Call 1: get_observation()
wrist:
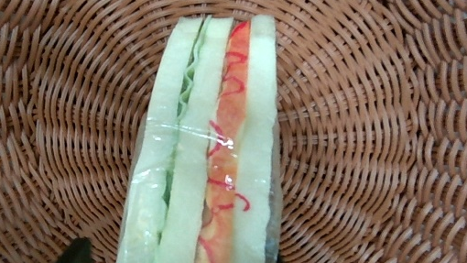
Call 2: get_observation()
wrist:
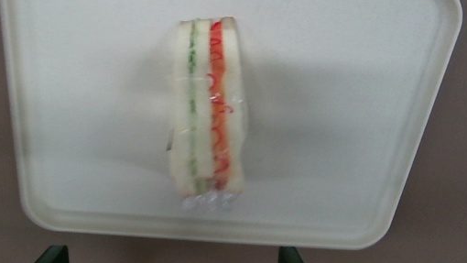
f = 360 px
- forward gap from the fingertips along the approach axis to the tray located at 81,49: 16.2 centimetres
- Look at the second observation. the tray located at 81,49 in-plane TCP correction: Left 9.2 centimetres, then up 10.2 centimetres
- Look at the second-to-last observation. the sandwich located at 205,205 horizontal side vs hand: Right
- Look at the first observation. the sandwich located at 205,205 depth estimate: 12.1 centimetres
